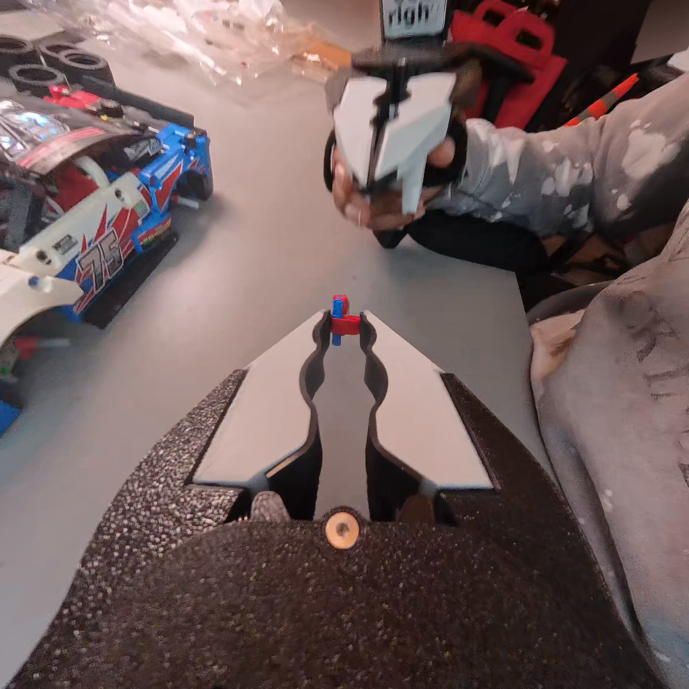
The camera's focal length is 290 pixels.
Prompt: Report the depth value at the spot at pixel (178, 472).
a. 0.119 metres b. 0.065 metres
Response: b

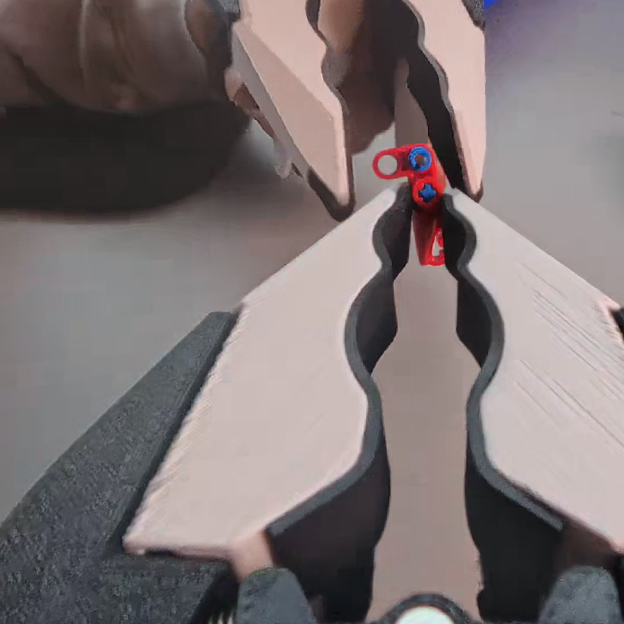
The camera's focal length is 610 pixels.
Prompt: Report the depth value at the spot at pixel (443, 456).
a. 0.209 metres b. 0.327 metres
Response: a

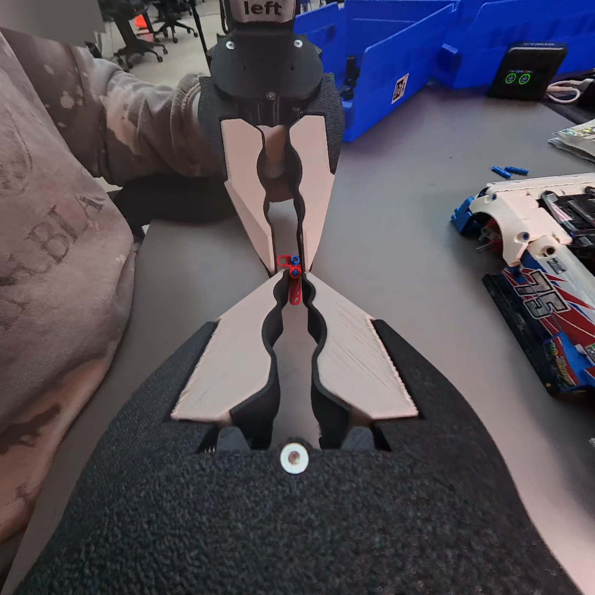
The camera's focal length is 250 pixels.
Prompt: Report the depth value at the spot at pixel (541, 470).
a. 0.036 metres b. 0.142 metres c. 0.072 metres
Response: b

